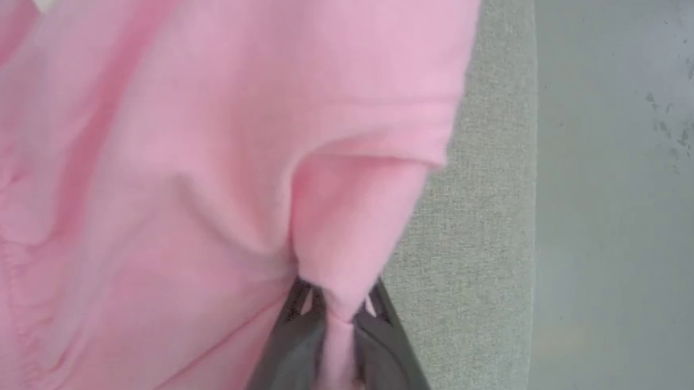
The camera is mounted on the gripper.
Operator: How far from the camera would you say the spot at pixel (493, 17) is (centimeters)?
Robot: It's about 21cm away.
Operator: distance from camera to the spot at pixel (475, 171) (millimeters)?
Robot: Looks like 202mm.
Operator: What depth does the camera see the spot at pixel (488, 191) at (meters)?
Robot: Somewhere near 0.20m.
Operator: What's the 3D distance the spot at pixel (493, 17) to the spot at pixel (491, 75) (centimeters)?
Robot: I'd say 3cm.
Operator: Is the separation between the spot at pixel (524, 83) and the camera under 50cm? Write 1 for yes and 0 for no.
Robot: 1
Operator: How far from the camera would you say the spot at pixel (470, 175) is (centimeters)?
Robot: Approximately 20cm.
